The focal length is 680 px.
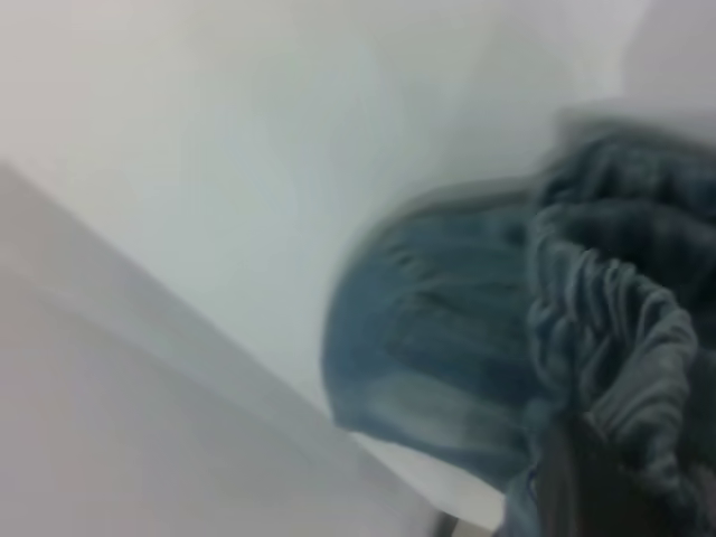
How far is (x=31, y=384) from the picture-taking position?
1.611 feet

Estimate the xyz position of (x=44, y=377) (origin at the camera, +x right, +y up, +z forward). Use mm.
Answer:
(-223, -75, 497)

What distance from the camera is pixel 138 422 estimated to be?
0.563 metres

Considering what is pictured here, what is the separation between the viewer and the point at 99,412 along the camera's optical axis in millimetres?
534

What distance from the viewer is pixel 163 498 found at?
0.597 m

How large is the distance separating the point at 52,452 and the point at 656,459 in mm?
479

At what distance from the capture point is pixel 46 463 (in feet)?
1.645

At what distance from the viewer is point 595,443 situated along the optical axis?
0.355ft

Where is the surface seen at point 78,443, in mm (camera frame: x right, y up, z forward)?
(-208, -129, 524)

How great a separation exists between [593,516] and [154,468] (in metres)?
0.546

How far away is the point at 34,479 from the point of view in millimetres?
495

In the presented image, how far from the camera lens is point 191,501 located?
0.623 m

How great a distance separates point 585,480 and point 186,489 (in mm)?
572

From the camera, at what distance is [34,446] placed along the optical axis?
0.492m

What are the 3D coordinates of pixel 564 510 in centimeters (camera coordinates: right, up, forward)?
(3.4, -3.8, 10.9)
